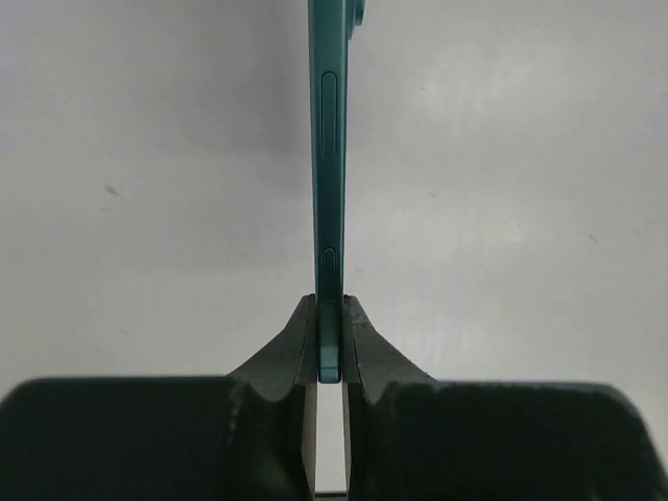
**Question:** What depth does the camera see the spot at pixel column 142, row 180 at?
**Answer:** Its depth is about 22.0 cm.

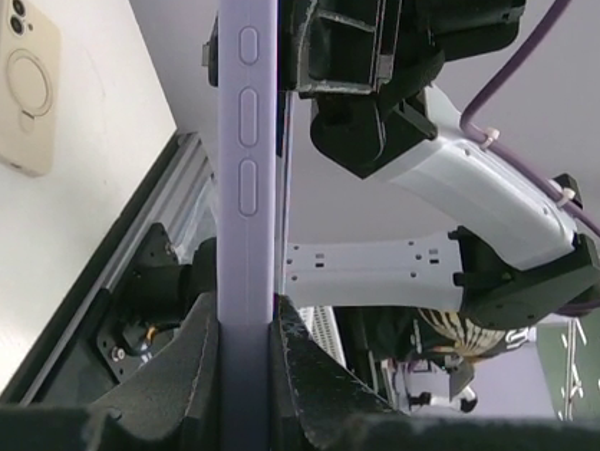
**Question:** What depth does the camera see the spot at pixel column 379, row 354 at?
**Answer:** Its depth is about 229.6 cm.

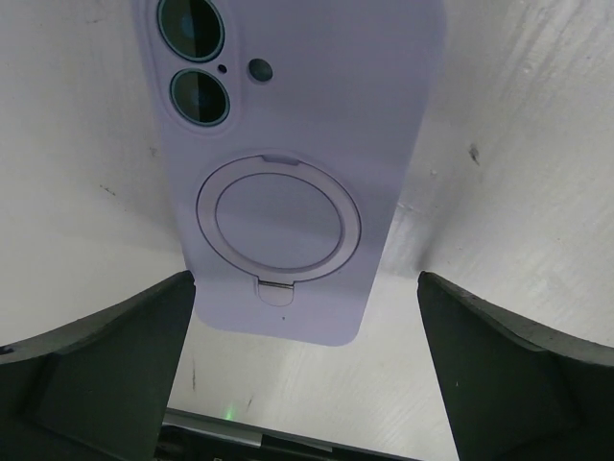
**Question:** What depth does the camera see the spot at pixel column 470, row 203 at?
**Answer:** Its depth is about 12.4 cm.

